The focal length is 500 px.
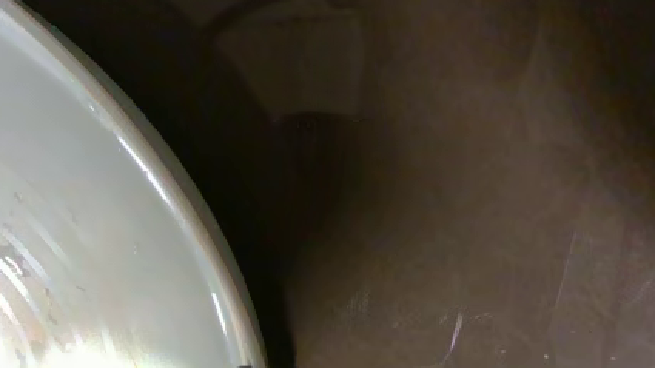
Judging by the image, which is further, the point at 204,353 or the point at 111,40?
the point at 204,353

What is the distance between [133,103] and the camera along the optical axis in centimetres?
9.1

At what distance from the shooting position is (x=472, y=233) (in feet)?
0.285

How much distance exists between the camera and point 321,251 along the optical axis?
9.2 centimetres

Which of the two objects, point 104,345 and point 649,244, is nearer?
point 649,244

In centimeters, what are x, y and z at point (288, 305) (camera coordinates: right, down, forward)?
(-0.8, 2.4, 9.7)

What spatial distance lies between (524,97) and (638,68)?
14 millimetres

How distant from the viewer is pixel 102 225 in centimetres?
10.1

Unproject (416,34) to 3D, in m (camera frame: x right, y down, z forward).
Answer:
(0.013, -0.022, 0.078)

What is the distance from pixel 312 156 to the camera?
0.086m

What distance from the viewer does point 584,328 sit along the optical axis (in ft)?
0.292

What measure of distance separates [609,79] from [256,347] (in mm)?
76

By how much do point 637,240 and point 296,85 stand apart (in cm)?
5.9

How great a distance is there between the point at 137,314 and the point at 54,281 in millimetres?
22

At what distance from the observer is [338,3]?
3.06 inches

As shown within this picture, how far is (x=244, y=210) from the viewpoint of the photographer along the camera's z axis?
0.092 m

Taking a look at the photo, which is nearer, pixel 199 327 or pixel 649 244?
pixel 649 244

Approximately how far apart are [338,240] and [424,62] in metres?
0.033

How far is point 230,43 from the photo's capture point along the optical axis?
0.082 metres

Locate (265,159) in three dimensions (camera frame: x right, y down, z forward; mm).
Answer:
(-11, -4, 87)
